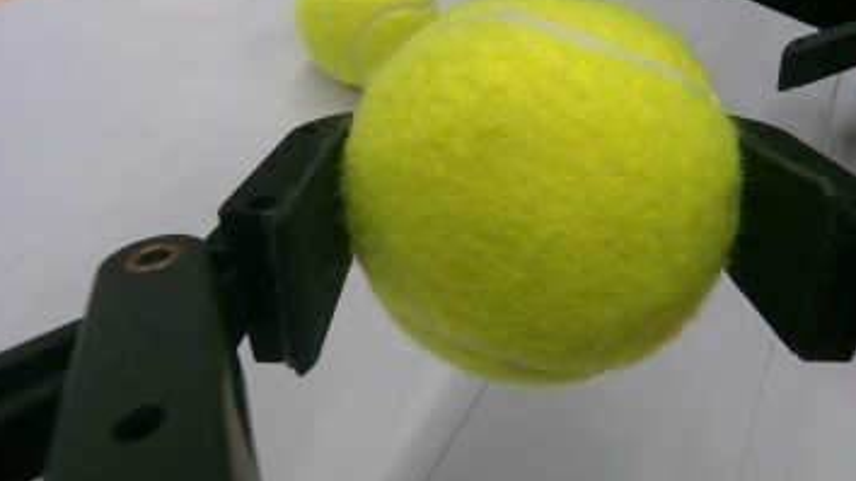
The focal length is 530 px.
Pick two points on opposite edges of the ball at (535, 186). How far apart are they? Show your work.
True size ≈ 6.5 cm
Edges: (344, 186), (738, 186)
Size in the image = 738 − 344 = 394 px
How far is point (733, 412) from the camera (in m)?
0.198
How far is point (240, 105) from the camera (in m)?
0.244
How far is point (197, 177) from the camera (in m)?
0.217
